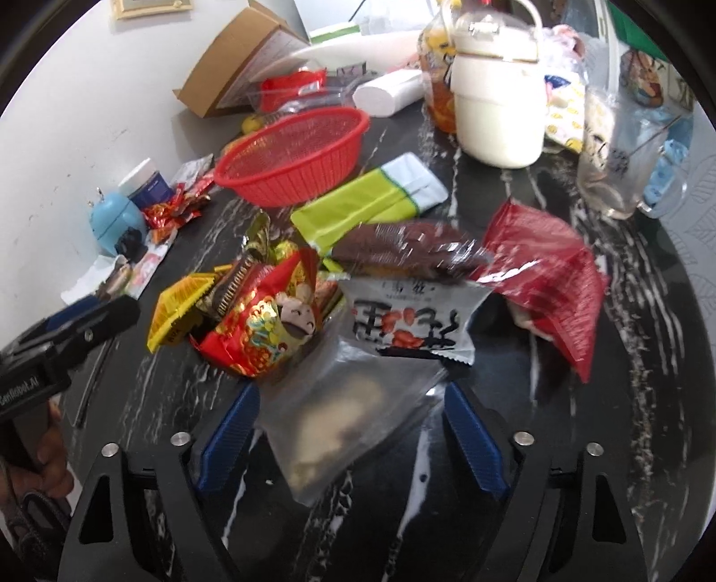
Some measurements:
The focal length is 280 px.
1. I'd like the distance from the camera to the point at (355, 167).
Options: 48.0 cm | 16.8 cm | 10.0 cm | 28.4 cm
28.4 cm
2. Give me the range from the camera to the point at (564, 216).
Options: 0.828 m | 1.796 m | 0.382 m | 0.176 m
0.176 m
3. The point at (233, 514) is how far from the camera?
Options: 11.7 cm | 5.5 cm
11.7 cm
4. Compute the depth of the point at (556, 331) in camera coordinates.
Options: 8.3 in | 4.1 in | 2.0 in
4.1 in
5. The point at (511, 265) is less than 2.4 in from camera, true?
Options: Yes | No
No
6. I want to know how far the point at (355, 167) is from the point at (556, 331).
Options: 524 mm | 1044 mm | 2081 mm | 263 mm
263 mm
